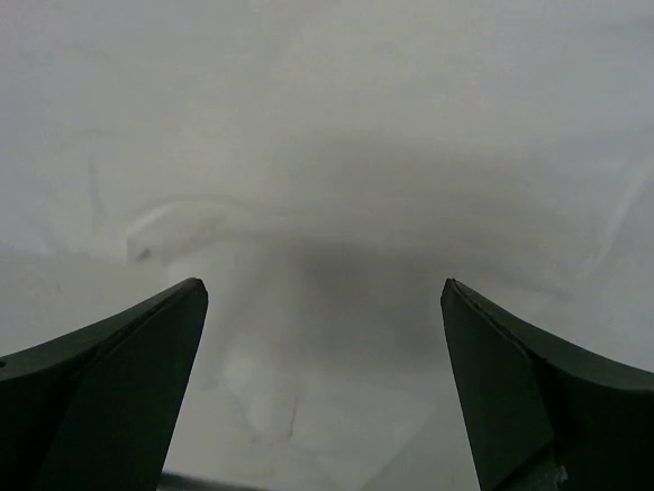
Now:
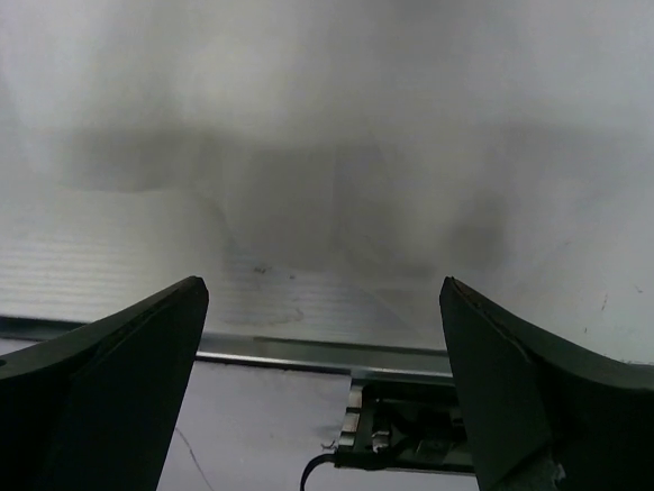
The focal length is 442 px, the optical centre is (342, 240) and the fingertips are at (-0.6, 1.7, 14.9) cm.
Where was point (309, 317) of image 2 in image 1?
[279, 475]
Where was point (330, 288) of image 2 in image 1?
[293, 456]
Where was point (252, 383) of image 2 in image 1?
out of view
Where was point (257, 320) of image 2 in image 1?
[246, 474]
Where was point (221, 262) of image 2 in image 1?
[231, 433]
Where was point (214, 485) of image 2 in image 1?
out of view
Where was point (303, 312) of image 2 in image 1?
[276, 471]
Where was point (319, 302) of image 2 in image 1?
[286, 465]
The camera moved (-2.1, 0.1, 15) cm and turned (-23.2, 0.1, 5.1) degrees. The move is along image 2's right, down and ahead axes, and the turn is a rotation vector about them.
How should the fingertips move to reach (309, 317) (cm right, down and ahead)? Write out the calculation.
Match in image 1: (279, 475)
Lens distortion: small, but there's too little parallax to triangulate reliably
Estimated depth ≈ 18.3 cm
Right of the camera = (x - centre x) * depth / focal length = (309 - 342) * 18.3 / 442 = -1.4 cm
Down from the camera = (y - centre y) * depth / focal length = (317 - 240) * 18.3 / 442 = 3.2 cm
From the fingertips = (right, down, depth) - fingertips = (-1.4, 3.2, 18.3) - (-0.6, 1.7, 14.9) = (-0.8, 1.5, 3.4) cm
Between the fingers? no
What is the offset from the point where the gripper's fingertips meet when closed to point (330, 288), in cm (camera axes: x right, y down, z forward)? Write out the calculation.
Match in image 1: (293, 456)
Lens distortion: small
With the camera's turn undone = (293, 456) rotated by (23.2, -0.1, -5.1) degrees = (307, 265)
Parallax in x = 307 - 330 = -23 px
Pixels from centre = 307 - 342 = -35 px
Depth = (focal length * move right - pixels from centre * move ahead) / parallax = (442 * (-2.1) - (-35) * 15) / (-23) = (-928.2 - (-525)) / (-23) = -403.2 / (-23) = 17.5 cm
Right of the camera = (x - centre x) * depth / focal length = (330 - 342) * 17.5 / 442 = -0.5 cm
Down from the camera = (y - centre y) * depth / focal length = (288 - 240) * 17.5 / 442 = 1.9 cm
From the fingertips = (right, down, depth) - fingertips = (-0.5, 1.9, 17.5) - (-0.6, 1.7, 14.9) = (0.1, 0.2, 2.6) cm
Between the fingers? no
